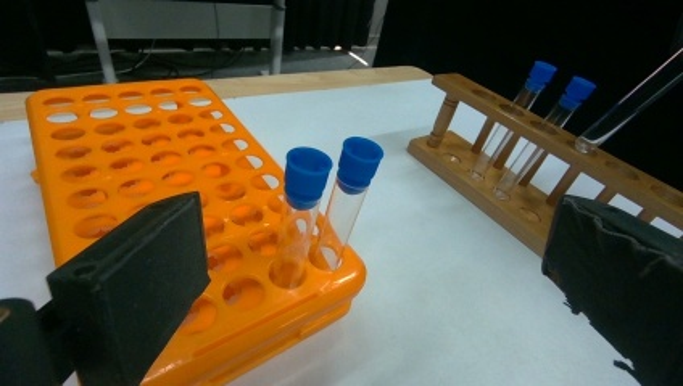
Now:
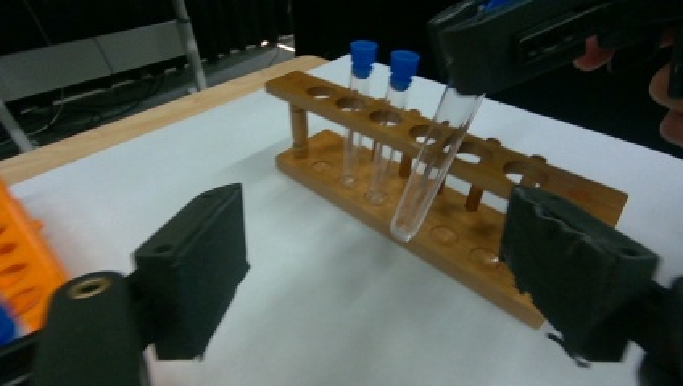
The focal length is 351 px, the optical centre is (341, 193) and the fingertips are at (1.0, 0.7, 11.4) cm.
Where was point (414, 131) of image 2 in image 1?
[568, 144]
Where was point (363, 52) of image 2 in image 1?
[545, 70]
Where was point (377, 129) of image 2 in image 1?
[541, 135]
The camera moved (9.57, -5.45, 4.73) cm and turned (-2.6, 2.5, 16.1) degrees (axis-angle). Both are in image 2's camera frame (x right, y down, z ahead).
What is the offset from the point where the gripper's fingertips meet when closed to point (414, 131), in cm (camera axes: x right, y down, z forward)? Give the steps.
Same point in image 1: (568, 144)
Lens distortion: small
With the camera's turn undone = (568, 144) rotated by (2.6, -2.5, -16.1) degrees = (525, 71)
Disparity in x = 525 − 414 = 111 px
Pixels from centre = 525 − 341 = 184 px
Depth = (focal length × move right − pixels from centre × move ahead) ÷ disparity = (351 × 9.57 − 184 × 4.73) ÷ 111 = (3359.07 − 870.32) ÷ 111 = 2488.75 ÷ 111 = 22.4 cm
Right of the camera = (x − centre x) × depth ÷ focal length = (414 − 341) × 22.4 ÷ 351 = 4.7 cm
Down from the camera = (y − centre y) × depth ÷ focal length = (131 − 193) × 22.4 ÷ 351 = -4.0 cm
Offset = (right, down, depth) − fingertips = (4.7, -4.0, 22.4) − (1.0, 0.7, 11.4) = (3.7, -4.7, 11.0) cm
Is that point where the fingertips would close? no
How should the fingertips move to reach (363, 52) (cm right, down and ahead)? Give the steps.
Same point in image 1: (545, 70)
Lens distortion: small
With the camera's turn undone = (545, 70) rotated by (2.6, -2.5, -16.1) degrees = (485, 5)
Disparity in x = 485 − 363 = 122 px
Pixels from centre = 485 − 341 = 144 px
Depth = (focal length × move right − pixels from centre × move ahead) ÷ disparity = (351 × 9.57 − 144 × 4.73) ÷ 122 = (3359.07 − 681.12) ÷ 122 = 2677.95 ÷ 122 = 22.0 cm
Right of the camera = (x − centre x) × depth ÷ focal length = (363 − 341) × 22.0 ÷ 351 = 1.4 cm
Down from the camera = (y − centre y) × depth ÷ focal length = (52 − 193) × 22.0 ÷ 351 = -8.8 cm
Offset = (right, down, depth) − fingertips = (1.4, -8.8, 22.0) − (1.0, 0.7, 11.4) = (0.4, -9.5, 10.6) cm
Is that point where the fingertips would close? no
